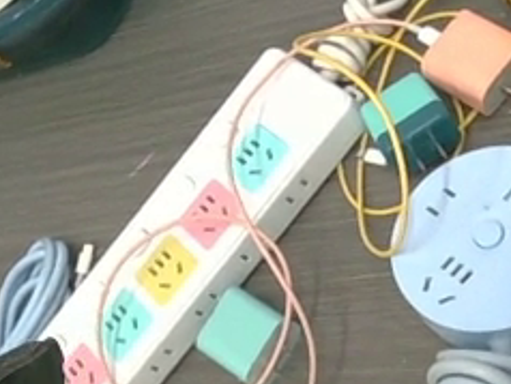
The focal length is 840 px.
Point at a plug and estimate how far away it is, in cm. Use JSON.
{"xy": [477, 61], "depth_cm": 43.7}
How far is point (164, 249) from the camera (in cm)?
49.5
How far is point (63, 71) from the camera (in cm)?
64.4
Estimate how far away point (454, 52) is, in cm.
44.4
